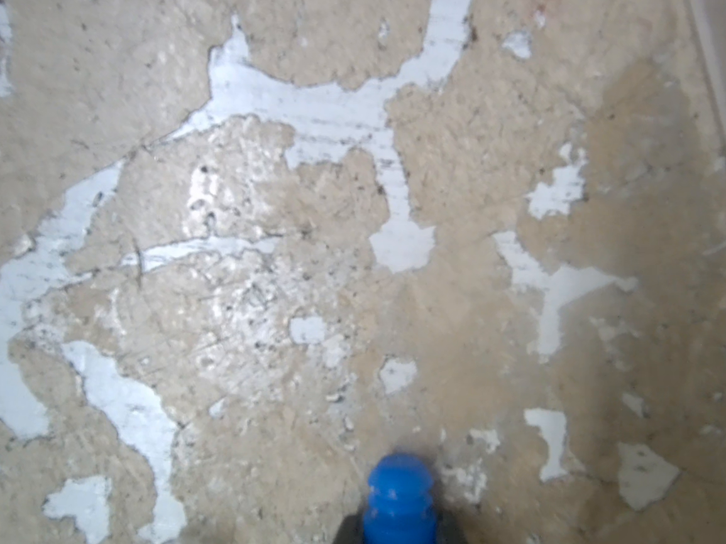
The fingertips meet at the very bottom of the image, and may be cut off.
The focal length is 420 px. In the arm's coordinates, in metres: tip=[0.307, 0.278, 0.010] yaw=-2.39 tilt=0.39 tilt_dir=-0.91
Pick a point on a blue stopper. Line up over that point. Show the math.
Blue stopper: at (400, 516)
Going straight down, the gripper lands at: (397, 539)
Gap right in the picture ≈ 0.000 m
Gap up in the picture ≈ 0.011 m
Picture right, in the arm's axes = (cos(yaw), sin(yaw)) = (cos(-2.39), sin(-2.39)) = (-0.731, -0.683)
Picture up, in the arm's axes = (-sin(yaw), cos(yaw)) = (0.683, -0.731)
Move = gap right · picture right + gap up · picture up = 0.000 · (-0.731, -0.683) + 0.011 · (0.683, -0.731) = (0.008, -0.008) m
Target = tip + move = (0.307, 0.278) + (0.008, -0.008) = (0.315, 0.270) m
Distance to move = √(0.008² + (-0.008)²) = 0.011 m
Lined up before moving (within 0.02 m)? 0.011 < 0.02, so yes
